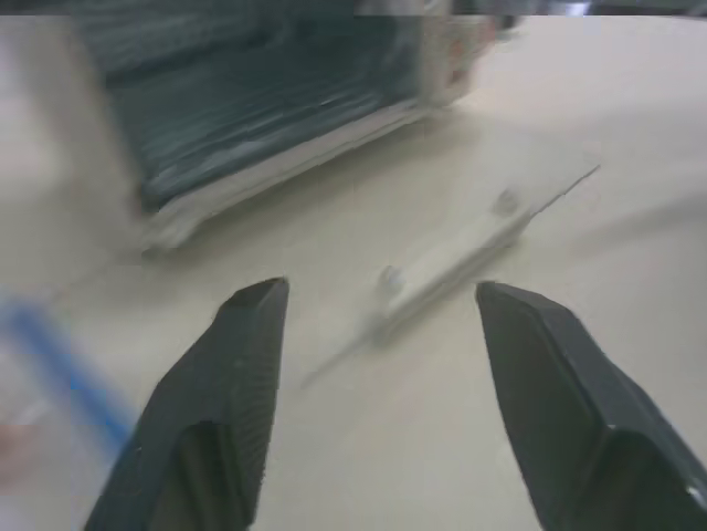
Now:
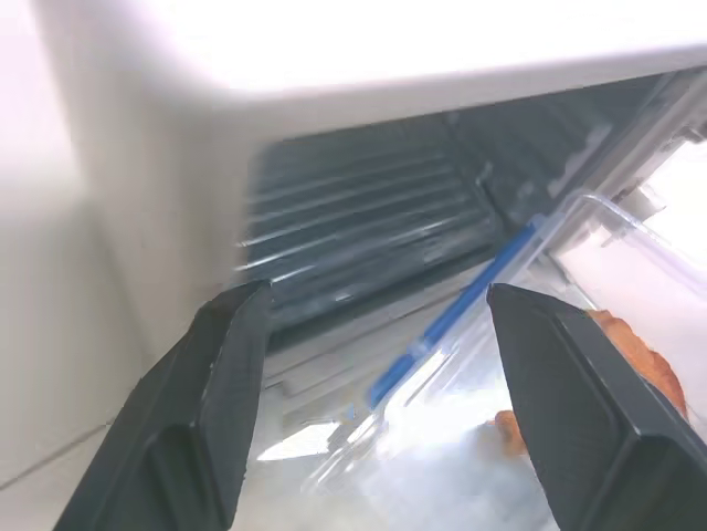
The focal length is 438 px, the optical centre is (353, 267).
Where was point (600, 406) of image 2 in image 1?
on the gripper
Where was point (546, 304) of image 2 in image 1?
on the gripper
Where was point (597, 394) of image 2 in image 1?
on the gripper
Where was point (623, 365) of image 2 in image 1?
on the gripper
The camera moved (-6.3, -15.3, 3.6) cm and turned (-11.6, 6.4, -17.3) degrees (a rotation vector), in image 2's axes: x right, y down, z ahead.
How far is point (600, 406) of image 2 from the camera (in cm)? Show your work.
In image 1: it moves with the camera, so can't triangulate
Depth ≈ 6.3 cm
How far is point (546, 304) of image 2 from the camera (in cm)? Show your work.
In image 1: it moves with the camera, so can't triangulate
Depth ≈ 8.4 cm
